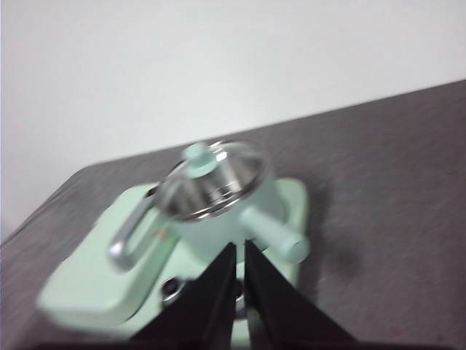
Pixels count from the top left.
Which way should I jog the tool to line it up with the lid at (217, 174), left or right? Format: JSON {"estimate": "left"}
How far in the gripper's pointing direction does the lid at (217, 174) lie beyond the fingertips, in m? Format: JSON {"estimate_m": 0.285}
